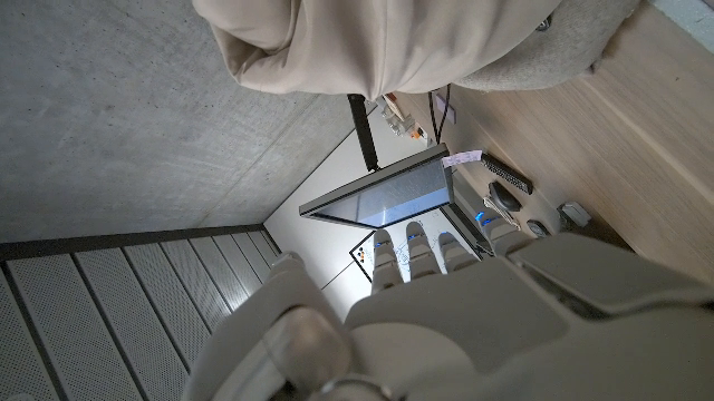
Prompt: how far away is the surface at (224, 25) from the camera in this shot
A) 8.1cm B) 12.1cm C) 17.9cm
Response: C

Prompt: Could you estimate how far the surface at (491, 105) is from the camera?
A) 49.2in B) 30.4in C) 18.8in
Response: C

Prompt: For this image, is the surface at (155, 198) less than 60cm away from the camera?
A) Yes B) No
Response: B

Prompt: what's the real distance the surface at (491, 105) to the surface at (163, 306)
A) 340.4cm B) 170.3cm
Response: B

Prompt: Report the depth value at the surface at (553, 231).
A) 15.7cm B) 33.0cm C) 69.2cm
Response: C

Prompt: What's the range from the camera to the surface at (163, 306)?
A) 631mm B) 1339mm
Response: B

